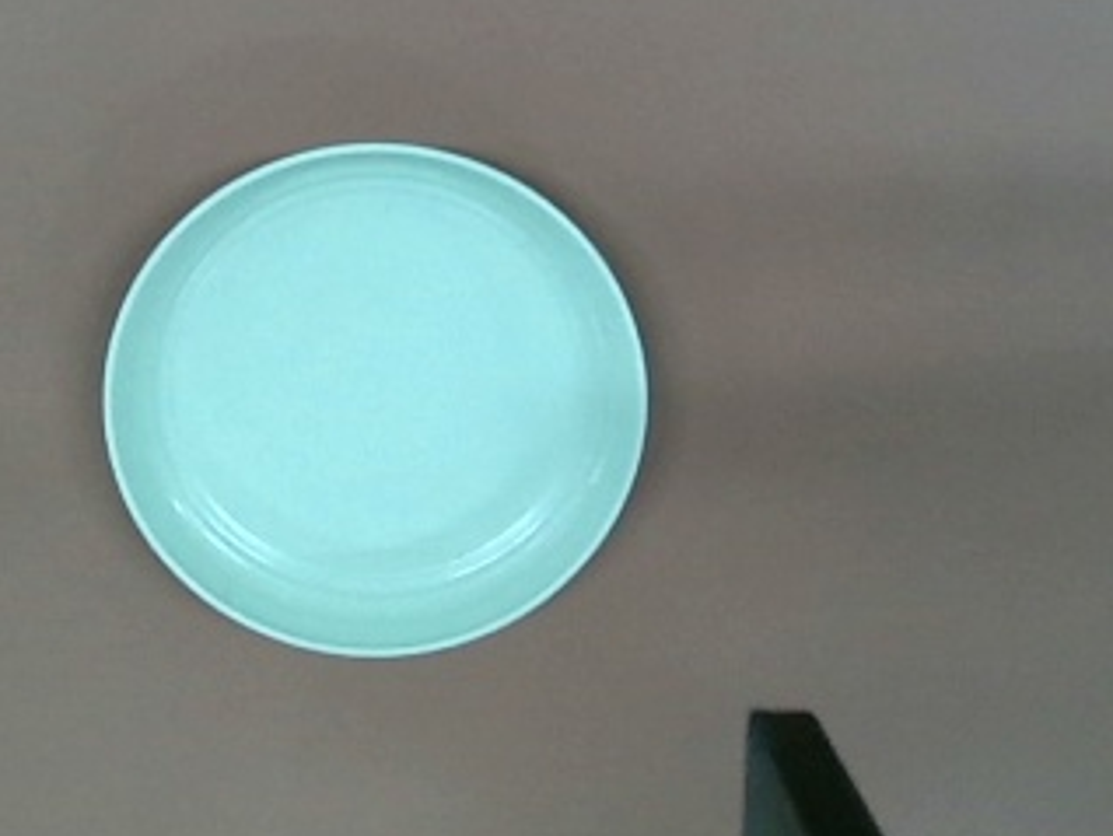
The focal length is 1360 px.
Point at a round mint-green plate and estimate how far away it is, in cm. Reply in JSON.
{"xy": [376, 362], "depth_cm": 51.1}
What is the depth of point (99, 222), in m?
0.499
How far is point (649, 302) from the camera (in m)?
0.511
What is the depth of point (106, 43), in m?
0.484
